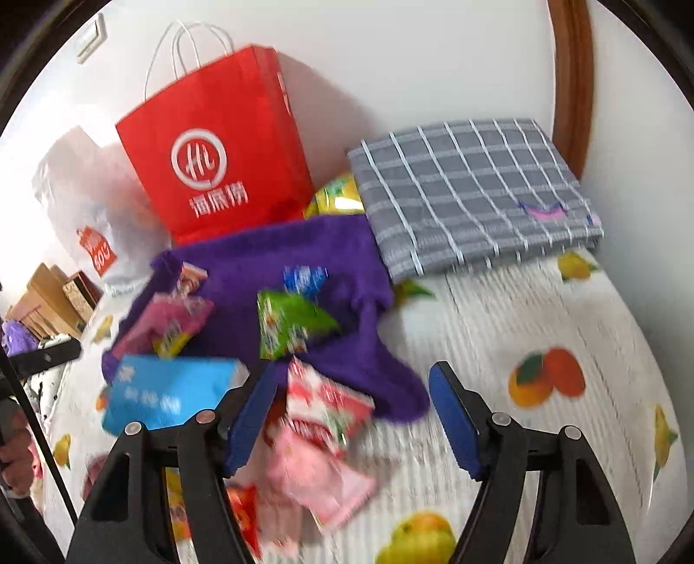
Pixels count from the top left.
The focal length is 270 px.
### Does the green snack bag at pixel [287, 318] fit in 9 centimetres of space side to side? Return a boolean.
True

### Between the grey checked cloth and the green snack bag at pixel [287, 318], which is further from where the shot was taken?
The grey checked cloth.

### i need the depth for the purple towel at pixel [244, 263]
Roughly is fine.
Roughly 34 centimetres.

